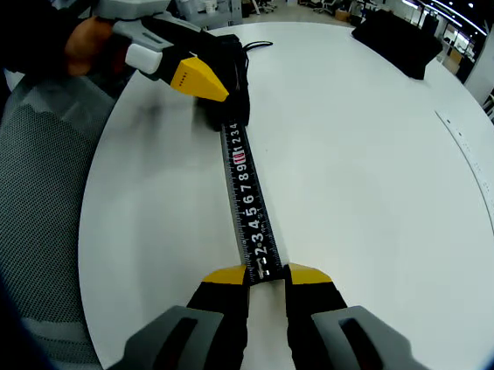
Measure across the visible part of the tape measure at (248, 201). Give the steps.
Actual size ≈ 2.5 cm
Edges: (231, 207), (263, 198)
Apparent size = sqrt((263 - 231)^2 + (207 - 198)^2) = 33 px
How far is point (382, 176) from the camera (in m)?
0.155
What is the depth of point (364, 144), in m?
0.174
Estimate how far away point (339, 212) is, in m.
0.141
